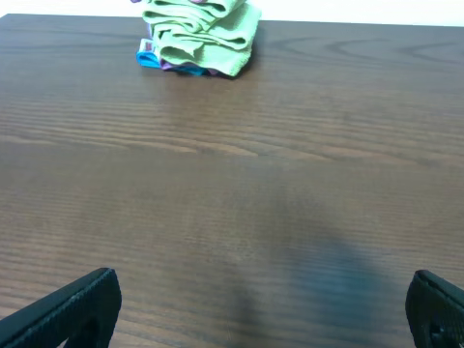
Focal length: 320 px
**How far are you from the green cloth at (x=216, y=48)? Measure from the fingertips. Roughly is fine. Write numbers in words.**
Thirty-six centimetres.

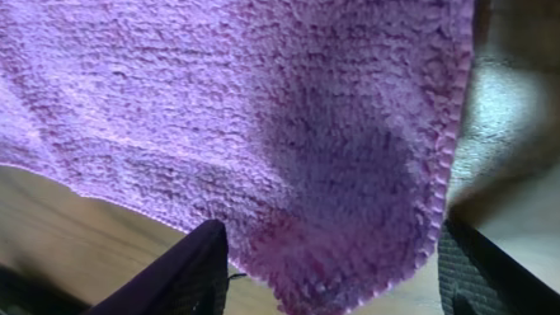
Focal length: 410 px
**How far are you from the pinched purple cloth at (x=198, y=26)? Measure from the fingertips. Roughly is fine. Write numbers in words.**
Six centimetres.

